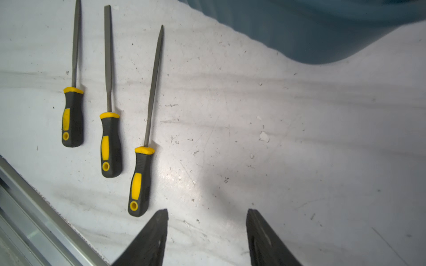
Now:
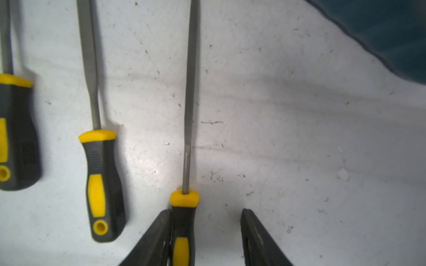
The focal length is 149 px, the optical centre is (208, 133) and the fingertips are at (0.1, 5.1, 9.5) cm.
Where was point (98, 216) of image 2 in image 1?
[105, 159]
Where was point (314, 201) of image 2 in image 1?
[243, 158]
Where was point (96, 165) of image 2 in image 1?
[106, 130]
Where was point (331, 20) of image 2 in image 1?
[242, 32]
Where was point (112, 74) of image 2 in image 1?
[119, 82]
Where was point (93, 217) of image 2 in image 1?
[103, 160]
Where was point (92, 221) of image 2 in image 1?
[102, 162]
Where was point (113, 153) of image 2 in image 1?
[117, 127]
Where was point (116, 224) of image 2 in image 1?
[115, 167]
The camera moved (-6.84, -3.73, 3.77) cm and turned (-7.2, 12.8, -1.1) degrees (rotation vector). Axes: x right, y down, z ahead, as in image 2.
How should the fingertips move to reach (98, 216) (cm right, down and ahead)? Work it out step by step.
Match in image 1: (105, 159)
Lens distortion: small
Corrected for the turn = (105, 159) rotated by (7.2, -12.8, 1.1) degrees = (48, 141)
Shift in y = 141 − 216 = -75 px
Pixels from centre = 141 − 133 = 8 px
Depth = (focal length × move down − pixels from centre × move ahead) / shift = (149 × (-3.73) − 8 × 3.77) / (-75) = (-555.77 − 30.16) / (-75) = -585.93 / (-75) = 7.8 cm
Right of the camera ≈ -5.8 cm
Down from the camera ≈ 4.1 cm
Offset = (right, down, depth) − fingertips = (-5.8, 4.1, 7.8) − (0.1, 5.1, 9.5) = (-5.9, -1.0, -1.7) cm
Would closing now pinch that exact spot? no
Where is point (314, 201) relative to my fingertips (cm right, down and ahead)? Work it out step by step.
Match in image 1: (243, 158)
Lens distortion: small
Corrected for the turn = (243, 158) rotated by (7.2, -12.8, 1.1) degrees = (209, 139)
Shift in x = 209 − 314 = -105 px
Pixels from centre = 209 − 208 = 1 px
Depth = (focal length × move right − pixels from centre × move ahead) / shift = (149 × (-6.84) − 1 × 3.77) / (-105) = (-1019.16 − 3.77) / (-105) = -1022.93 / (-105) = 9.7 cm
Right of the camera ≈ 6.9 cm
Down from the camera ≈ 4.2 cm
Offset = (right, down, depth) − fingertips = (6.9, 4.2, 9.7) − (0.1, 5.1, 9.5) = (6.8, -0.9, 0.2) cm
Would closing now pinch that exact spot? no
